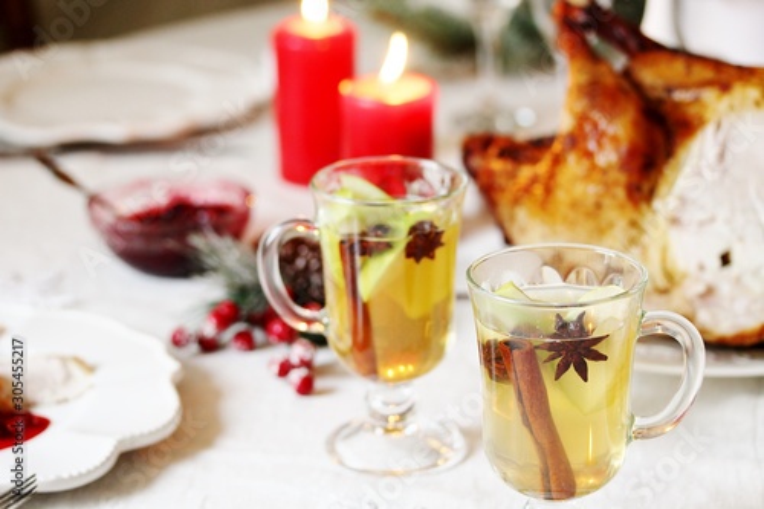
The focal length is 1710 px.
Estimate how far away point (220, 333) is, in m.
0.956
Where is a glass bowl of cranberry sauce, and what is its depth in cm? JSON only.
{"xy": [168, 220], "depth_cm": 103.1}
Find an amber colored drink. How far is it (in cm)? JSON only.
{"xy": [558, 393], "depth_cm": 73.7}
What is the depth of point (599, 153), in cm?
93.8
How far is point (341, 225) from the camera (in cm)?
82.3
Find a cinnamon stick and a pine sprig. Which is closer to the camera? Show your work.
Cinnamon stick: at (540, 419), depth ≈ 74.0 cm
Pine sprig: at (231, 269), depth ≈ 98.2 cm
Compare the depths: 74.0 < 98.2
Answer: cinnamon stick
